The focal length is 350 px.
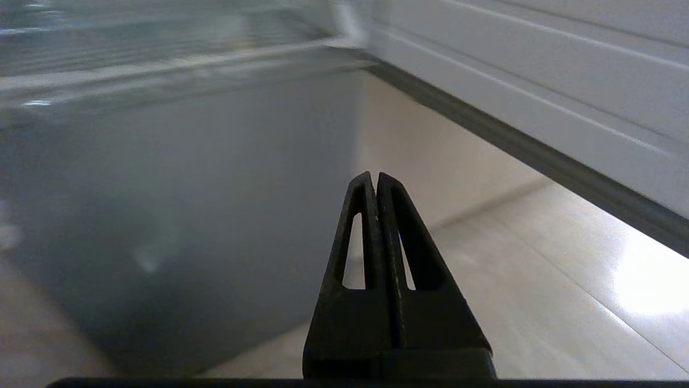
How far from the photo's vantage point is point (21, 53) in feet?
1.437

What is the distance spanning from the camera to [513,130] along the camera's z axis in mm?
358

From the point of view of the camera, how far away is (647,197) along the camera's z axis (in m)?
0.283

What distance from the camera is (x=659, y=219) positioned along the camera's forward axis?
27.9cm

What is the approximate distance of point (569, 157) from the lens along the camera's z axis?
12.85 inches

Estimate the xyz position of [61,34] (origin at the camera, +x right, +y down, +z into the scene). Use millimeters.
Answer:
(-380, -215, 459)

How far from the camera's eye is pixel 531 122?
0.338m

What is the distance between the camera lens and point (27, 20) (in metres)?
0.440

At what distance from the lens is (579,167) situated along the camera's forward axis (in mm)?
320

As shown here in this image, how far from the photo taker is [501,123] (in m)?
0.366
